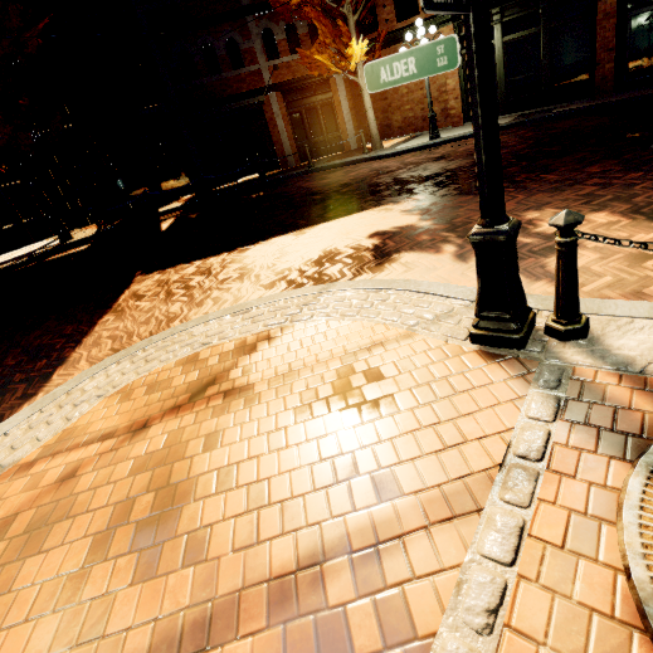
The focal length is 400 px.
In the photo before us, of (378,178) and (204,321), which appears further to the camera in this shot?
(378,178)

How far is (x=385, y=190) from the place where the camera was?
9243 millimetres

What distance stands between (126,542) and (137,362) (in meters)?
2.49

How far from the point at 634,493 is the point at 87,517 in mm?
2920

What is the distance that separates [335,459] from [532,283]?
2649 millimetres

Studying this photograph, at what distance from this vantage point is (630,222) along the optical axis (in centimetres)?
435

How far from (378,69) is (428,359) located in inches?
77.9

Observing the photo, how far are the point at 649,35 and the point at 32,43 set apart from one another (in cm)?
2021

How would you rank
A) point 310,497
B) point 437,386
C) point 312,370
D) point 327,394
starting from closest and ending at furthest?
point 310,497 < point 437,386 < point 327,394 < point 312,370

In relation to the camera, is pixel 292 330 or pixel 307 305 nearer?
pixel 292 330

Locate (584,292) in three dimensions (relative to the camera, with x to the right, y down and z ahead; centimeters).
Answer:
(225, -30, 340)

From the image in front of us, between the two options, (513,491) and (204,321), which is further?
(204,321)

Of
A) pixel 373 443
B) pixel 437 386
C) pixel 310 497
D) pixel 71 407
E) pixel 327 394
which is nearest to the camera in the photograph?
pixel 310 497

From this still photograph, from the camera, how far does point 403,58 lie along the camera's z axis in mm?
2270

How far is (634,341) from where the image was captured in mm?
2532

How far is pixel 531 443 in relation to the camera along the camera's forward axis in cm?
210

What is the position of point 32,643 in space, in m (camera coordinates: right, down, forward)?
(-1.34, 1.44, 1.98)

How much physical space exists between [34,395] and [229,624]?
3934 millimetres

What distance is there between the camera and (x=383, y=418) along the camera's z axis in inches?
102

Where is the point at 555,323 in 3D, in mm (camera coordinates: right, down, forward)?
(1607, -21, 2756)

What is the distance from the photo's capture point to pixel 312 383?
320 centimetres

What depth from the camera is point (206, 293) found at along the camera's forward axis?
20.1 feet

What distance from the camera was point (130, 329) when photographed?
5624 mm
